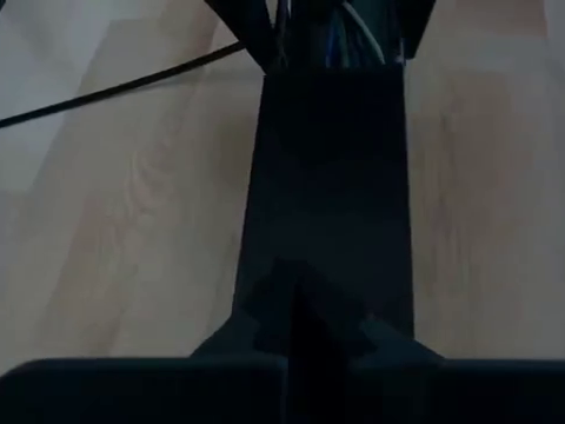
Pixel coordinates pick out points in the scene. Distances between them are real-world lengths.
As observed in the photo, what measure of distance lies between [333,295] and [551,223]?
10.5 cm

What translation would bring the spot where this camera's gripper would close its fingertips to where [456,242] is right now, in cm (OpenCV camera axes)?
(6.3, -0.8, 3.8)

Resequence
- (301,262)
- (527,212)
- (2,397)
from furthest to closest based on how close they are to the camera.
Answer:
(527,212), (301,262), (2,397)

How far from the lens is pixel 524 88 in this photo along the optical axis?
6.43 inches

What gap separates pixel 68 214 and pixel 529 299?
200 millimetres

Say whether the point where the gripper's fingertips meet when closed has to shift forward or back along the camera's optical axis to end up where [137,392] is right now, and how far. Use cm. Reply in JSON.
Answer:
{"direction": "back", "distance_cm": 7.6}

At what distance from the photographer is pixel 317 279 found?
9.4 cm

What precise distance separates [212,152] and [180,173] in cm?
1.8

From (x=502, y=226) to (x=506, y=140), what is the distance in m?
0.036

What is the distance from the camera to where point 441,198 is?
155 millimetres

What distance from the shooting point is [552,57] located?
0.166m

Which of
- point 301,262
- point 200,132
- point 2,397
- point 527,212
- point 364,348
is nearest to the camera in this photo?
point 2,397

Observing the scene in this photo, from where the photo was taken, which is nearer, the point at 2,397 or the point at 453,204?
the point at 2,397

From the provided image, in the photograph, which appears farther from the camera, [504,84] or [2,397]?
[504,84]

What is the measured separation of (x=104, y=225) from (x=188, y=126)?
64 mm

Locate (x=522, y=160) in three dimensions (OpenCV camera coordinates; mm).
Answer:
(91, -20, 154)

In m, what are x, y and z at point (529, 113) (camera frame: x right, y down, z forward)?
(0.098, -0.039, 0.160)

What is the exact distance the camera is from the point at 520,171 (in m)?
0.152

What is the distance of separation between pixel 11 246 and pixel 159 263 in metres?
0.086

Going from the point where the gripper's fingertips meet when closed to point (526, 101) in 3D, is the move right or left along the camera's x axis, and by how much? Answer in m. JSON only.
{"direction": "right", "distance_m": 0.097}

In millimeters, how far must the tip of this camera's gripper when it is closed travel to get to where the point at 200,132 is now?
106

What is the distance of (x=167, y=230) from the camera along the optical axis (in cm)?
17.1

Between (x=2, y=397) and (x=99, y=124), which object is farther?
(x=99, y=124)

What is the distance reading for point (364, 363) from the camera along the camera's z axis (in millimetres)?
57

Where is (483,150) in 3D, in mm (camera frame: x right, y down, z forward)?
(79, -25, 158)

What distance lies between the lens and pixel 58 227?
7.18 inches

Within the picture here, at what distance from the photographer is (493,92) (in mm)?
166
